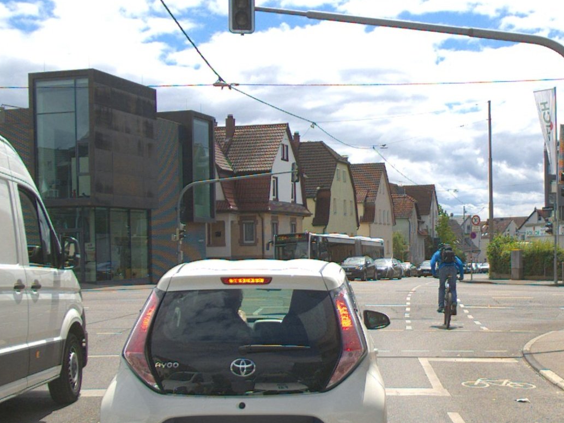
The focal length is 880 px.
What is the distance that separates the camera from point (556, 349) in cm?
1356

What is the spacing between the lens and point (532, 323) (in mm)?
19986

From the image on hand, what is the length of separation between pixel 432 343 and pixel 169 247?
36159mm

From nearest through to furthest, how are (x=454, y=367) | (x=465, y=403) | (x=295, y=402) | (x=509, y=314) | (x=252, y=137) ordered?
1. (x=295, y=402)
2. (x=465, y=403)
3. (x=454, y=367)
4. (x=509, y=314)
5. (x=252, y=137)

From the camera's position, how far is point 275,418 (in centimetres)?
473

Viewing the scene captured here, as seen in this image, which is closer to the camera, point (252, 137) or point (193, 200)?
point (193, 200)

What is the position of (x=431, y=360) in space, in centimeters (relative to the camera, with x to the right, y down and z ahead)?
(217, 206, 1259)

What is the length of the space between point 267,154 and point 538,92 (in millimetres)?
20368

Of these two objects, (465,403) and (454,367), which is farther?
(454,367)

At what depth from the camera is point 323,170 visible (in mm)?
77320

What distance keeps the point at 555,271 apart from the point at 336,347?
4296 cm

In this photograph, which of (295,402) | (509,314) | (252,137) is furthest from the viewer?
(252,137)

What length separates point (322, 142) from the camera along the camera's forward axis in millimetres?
79951

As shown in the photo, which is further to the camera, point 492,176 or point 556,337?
point 492,176

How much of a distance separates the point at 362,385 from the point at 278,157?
6026 cm

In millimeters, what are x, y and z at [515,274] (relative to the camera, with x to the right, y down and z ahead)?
(12867, 3306, 47615)

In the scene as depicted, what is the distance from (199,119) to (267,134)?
1266 cm

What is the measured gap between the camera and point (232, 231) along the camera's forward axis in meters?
63.2

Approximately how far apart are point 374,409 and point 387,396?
0.40 feet

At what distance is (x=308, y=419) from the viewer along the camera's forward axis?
4716mm

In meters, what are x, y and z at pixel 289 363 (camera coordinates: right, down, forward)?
(0.04, 0.79, 4.76)

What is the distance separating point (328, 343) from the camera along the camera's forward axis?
4814 millimetres

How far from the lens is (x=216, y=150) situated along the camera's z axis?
213 ft
